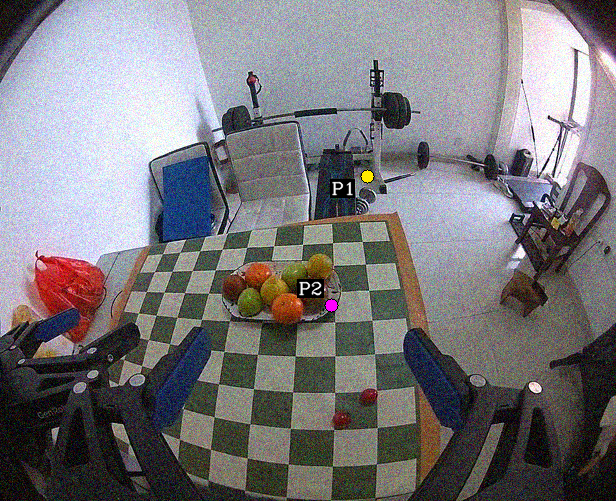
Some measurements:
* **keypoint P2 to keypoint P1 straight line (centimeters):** 192.3
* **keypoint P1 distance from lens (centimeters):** 210.8
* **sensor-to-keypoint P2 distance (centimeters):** 49.5
